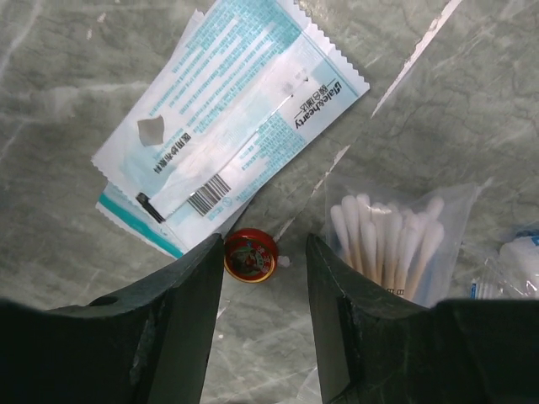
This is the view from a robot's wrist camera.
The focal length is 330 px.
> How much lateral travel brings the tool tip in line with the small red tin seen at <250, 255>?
0.6 cm left.
